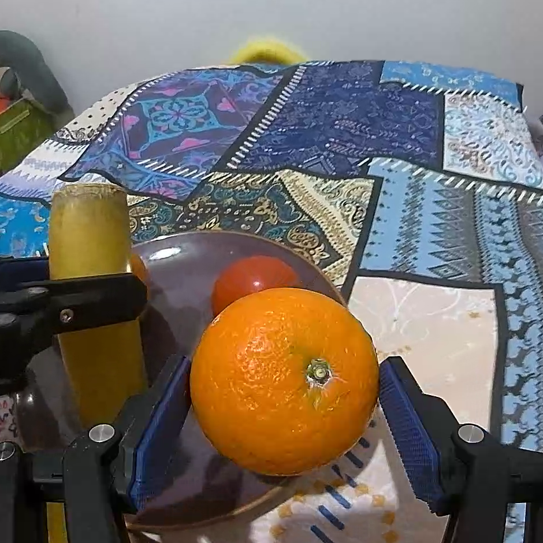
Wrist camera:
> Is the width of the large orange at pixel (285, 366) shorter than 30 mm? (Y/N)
N
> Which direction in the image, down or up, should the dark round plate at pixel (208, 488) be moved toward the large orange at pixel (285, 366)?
up
